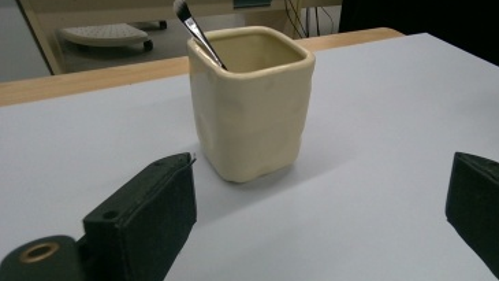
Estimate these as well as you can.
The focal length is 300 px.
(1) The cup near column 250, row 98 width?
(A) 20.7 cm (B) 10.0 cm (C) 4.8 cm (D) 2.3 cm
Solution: (B) 10.0 cm
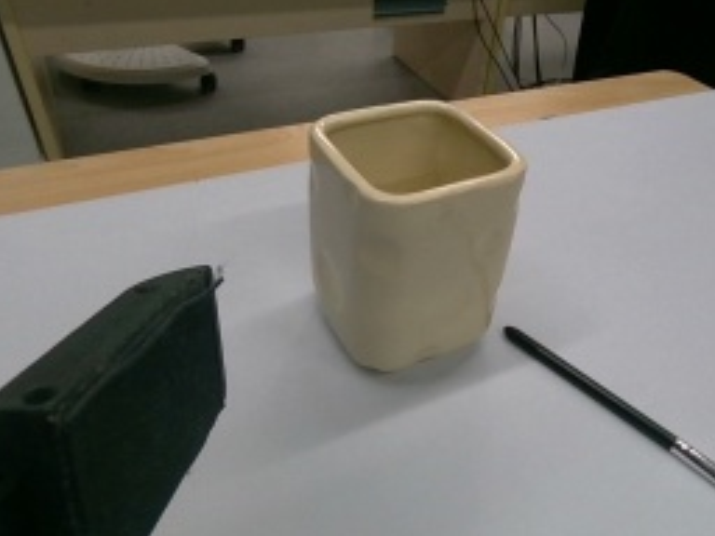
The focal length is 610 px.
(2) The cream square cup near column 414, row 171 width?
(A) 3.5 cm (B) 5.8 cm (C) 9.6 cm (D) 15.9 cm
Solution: (C) 9.6 cm
